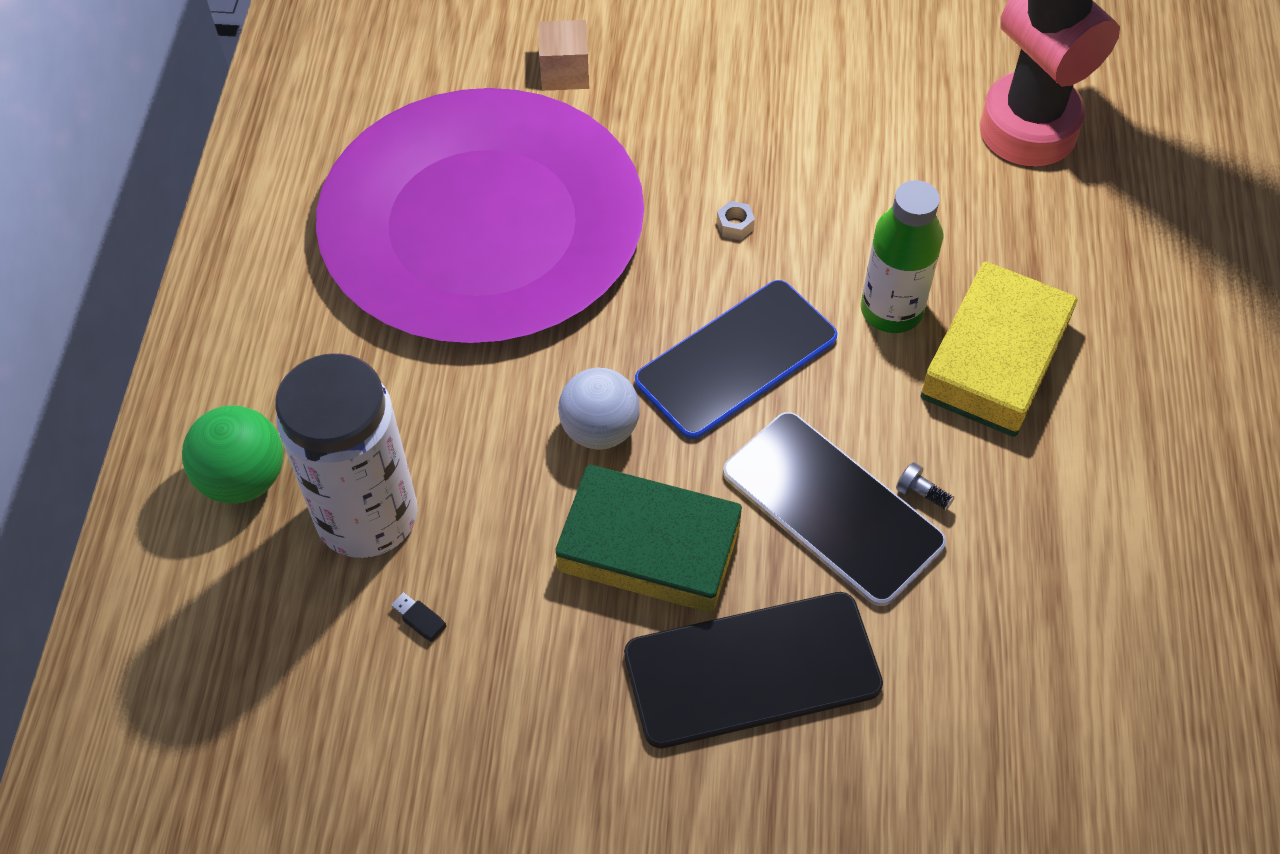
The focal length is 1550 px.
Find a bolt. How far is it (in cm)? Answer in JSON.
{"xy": [922, 486], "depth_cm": 105.6}
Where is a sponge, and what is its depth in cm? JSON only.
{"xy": [998, 348], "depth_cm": 109.4}
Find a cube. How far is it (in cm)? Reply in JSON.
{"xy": [563, 55], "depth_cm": 124.0}
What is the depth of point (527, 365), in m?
1.129
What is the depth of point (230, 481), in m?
1.024
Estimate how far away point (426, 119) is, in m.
1.237
